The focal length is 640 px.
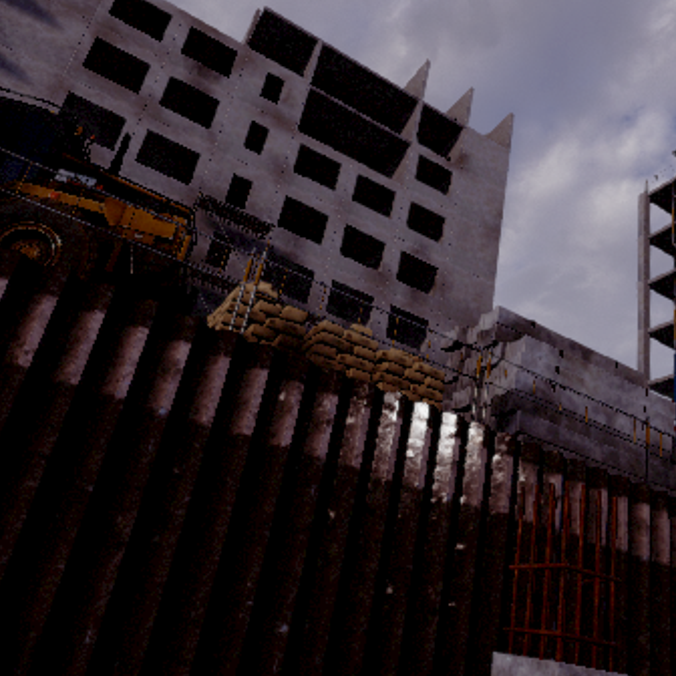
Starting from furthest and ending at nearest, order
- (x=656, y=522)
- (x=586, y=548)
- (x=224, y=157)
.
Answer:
(x=224, y=157) > (x=656, y=522) > (x=586, y=548)

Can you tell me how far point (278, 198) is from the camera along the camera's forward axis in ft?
125

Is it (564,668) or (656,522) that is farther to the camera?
(656,522)

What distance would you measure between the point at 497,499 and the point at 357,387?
272 cm

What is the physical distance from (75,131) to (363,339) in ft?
20.9

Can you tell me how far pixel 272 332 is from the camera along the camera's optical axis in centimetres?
972

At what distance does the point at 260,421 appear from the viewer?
8080 millimetres

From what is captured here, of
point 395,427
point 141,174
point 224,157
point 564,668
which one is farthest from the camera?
point 224,157

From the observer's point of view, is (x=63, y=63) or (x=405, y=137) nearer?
(x=63, y=63)

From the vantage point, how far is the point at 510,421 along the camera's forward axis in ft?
35.9

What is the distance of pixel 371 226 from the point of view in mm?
40552

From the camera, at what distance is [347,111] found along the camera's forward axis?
43.1 m

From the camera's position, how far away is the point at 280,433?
810 cm

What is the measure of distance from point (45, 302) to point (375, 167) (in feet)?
138

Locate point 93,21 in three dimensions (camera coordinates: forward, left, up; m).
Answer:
(36.59, 12.91, 16.96)

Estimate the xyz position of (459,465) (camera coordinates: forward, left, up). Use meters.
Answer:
(9.19, -1.80, -1.87)

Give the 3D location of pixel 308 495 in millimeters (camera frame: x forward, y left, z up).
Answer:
(7975, 331, -1964)

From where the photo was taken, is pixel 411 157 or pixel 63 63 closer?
pixel 63 63

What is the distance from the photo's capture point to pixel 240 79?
39678mm

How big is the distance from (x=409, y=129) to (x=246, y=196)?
1352 cm

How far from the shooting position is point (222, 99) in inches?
1521

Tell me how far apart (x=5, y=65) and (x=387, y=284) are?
22535mm

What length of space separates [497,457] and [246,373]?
4028mm
